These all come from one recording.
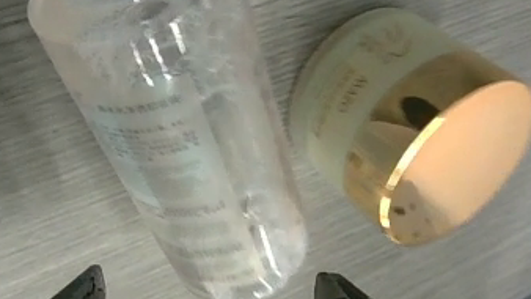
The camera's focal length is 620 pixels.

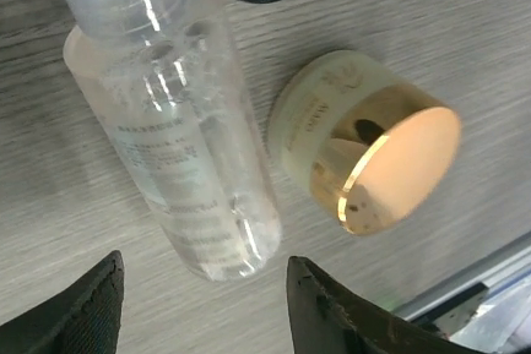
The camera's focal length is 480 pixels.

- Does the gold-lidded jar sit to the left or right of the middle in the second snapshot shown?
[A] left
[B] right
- B
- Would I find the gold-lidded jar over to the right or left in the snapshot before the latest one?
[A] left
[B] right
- B
